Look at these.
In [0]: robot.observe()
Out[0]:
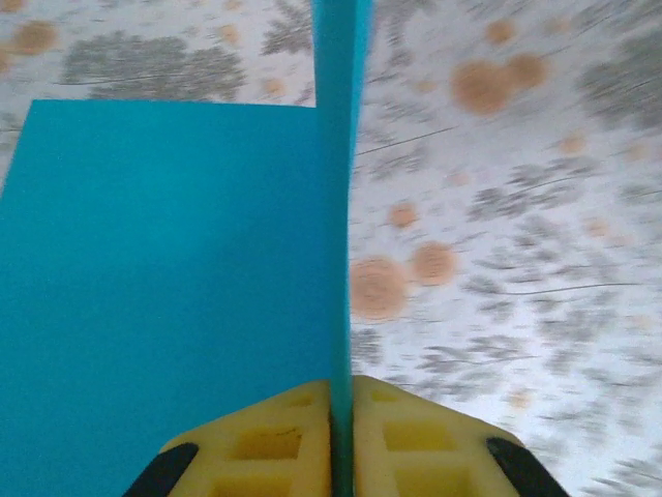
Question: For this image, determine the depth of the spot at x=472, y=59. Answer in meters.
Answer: 0.308 m

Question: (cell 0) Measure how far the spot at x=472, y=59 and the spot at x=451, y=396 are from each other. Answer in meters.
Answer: 0.246 m

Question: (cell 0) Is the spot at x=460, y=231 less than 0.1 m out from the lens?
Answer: No

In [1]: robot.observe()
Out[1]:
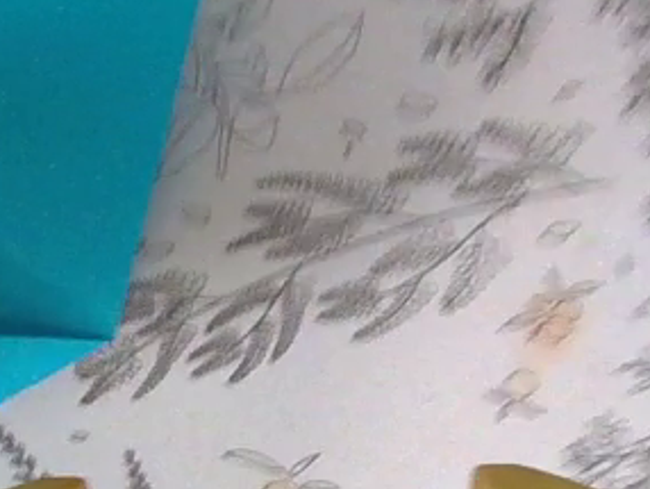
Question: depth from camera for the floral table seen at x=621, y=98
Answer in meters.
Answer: 0.175 m

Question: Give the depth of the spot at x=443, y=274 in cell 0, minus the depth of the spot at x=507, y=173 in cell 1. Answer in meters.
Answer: 0.089 m

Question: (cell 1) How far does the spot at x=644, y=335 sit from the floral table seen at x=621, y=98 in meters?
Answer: 0.046 m

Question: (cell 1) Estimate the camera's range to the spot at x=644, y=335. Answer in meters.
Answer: 0.178 m

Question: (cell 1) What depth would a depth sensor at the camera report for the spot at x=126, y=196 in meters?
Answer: 0.164 m

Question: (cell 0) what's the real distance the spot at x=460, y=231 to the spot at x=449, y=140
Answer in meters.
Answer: 0.068 m

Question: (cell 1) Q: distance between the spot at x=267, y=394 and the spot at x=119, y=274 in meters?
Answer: 0.037 m

